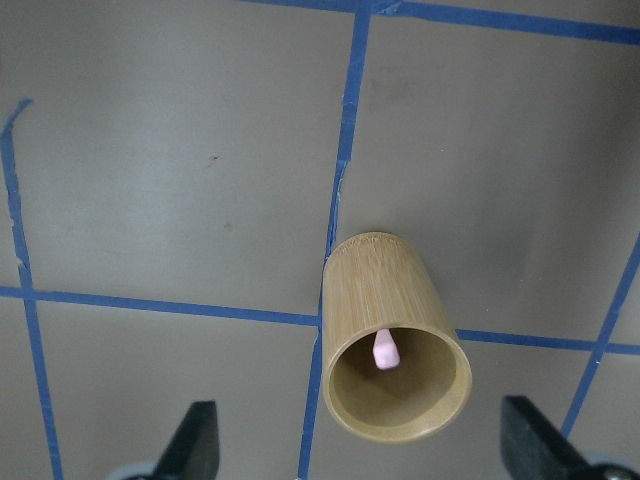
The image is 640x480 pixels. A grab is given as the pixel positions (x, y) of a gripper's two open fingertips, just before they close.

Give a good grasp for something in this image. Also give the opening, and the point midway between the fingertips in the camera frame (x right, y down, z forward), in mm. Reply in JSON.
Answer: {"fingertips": [[316, 365], [466, 339]], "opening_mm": 90, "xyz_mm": [41, 67, 277]}

